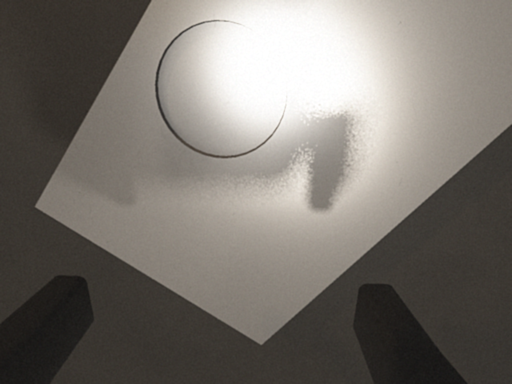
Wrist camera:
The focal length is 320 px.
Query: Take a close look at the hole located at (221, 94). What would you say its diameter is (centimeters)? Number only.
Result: 5.5
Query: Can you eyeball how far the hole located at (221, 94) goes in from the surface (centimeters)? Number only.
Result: 0.4
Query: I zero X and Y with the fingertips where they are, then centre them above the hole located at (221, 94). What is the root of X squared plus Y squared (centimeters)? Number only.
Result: 5.2
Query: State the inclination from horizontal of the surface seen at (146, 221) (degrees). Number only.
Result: 0
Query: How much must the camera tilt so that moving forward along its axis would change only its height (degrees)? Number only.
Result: 23
